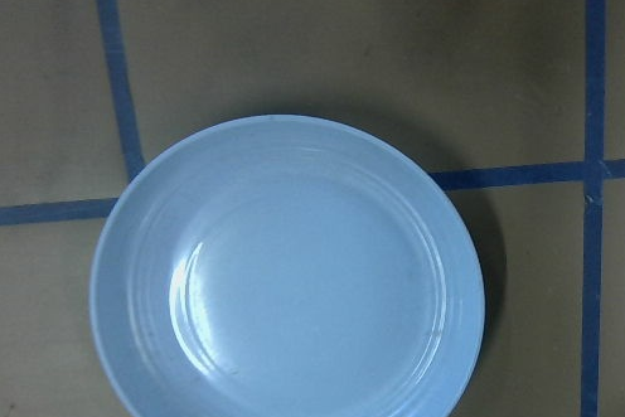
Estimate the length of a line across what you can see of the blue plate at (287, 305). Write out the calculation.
Physical span ≈ 19.9 cm
Edges: (91, 302), (483, 302)
Span in the image = 483 − 91 = 392 px
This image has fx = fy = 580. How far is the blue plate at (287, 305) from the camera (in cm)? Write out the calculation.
Distance from the camera = focal length × physical span / span in the image = 580 × 19.9 / 392 = 29.4 cm
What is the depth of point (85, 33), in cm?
28.5
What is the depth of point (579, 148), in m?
0.303
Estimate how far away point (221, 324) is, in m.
0.318
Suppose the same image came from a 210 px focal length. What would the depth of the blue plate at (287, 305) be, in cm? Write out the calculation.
Distance from the camera = focal length × physical span / span in the image = 210 × 19.9 / 392 = 10.7 cm
